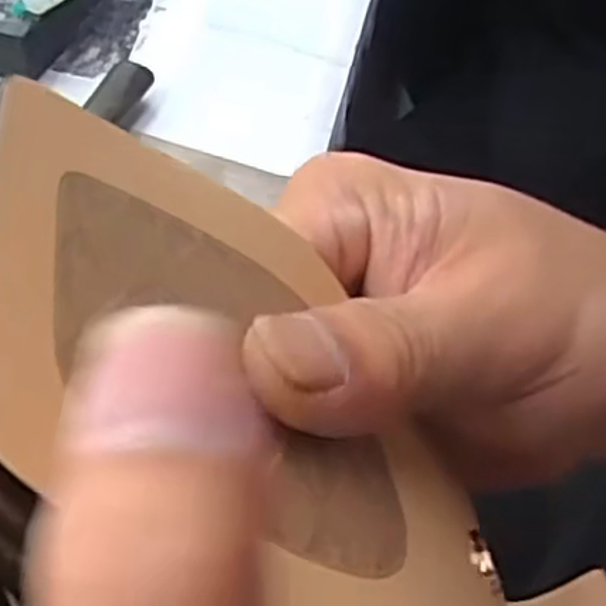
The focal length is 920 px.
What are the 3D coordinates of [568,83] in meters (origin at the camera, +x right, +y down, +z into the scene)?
(0.243, -0.203, 0.851)

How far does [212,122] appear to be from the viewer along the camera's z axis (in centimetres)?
50.3

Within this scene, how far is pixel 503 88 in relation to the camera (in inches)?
33.97

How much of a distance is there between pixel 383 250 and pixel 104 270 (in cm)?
7.6

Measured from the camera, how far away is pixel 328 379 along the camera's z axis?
0.16 m

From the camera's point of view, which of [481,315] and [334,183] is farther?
[334,183]

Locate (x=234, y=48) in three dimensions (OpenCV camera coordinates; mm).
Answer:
(-40, -149, 527)

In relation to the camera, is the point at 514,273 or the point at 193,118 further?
the point at 193,118

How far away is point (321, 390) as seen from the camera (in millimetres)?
159

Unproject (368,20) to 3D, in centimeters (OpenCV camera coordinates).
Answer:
(4.0, -17.4, 55.8)

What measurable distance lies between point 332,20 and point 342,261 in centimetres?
39.4

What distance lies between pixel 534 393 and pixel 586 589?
0.386 ft

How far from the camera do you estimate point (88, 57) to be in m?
0.51

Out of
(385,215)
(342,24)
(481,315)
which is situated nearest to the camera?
(481,315)

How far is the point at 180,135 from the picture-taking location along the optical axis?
496mm

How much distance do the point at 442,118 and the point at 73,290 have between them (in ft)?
2.59

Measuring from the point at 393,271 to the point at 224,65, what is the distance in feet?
1.15

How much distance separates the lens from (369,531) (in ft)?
0.56

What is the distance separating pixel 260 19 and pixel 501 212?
0.38 metres

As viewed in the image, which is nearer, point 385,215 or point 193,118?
point 385,215

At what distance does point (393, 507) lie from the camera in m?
0.18

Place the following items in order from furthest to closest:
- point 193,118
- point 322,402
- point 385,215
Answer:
1. point 193,118
2. point 385,215
3. point 322,402

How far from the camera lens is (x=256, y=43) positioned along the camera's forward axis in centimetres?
53.3
